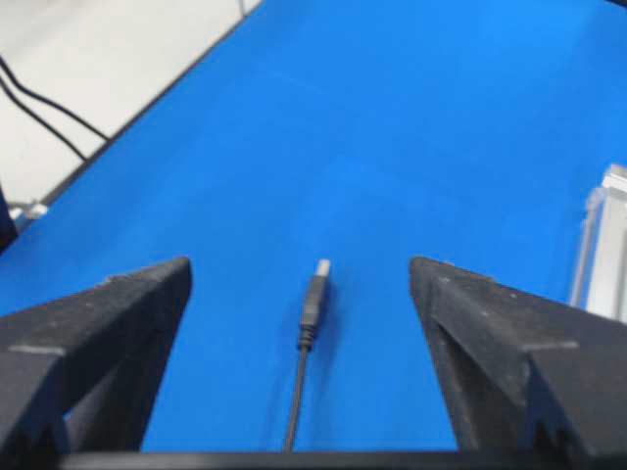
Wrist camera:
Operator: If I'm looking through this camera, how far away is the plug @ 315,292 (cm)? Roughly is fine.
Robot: 27 centimeters
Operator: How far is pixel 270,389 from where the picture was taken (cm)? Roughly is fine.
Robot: 26 centimeters
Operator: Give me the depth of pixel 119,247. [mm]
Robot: 292 millimeters
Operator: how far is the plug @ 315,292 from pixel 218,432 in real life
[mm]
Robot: 68 millimeters
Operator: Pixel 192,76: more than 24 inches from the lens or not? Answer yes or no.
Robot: no
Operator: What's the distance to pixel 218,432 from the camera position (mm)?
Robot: 242 millimeters
